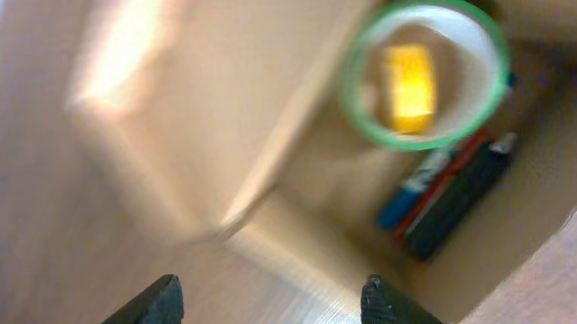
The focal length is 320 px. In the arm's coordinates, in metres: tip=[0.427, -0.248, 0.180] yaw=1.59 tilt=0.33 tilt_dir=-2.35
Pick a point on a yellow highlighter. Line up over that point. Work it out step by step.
Yellow highlighter: pixel (408, 58)
Spot straight below the gripper: (326, 170)
Error right in the image ≈ 0.053 m
Error up in the image ≈ 0.085 m
Image right, in the arm's axes = (cos(yaw), sin(yaw)) = (cos(1.59), sin(1.59)) = (-0.019, 1.000)
Image up, in the arm's axes = (-sin(yaw), cos(yaw)) = (-1.000, -0.019)
Move = error right × image right + error up × image up = 0.053 × (-0.019, 1.000) + 0.085 × (-1.000, -0.019) = (-0.086, 0.051) m
Goal = tip + move = (0.427, -0.248) + (-0.086, 0.051) = (0.341, -0.197) m
Distance to move = √((-0.086)² + 0.051²) = 0.100 m
Lined up before moving (within 0.02 m)? 0.100 ≥ 0.02, so no
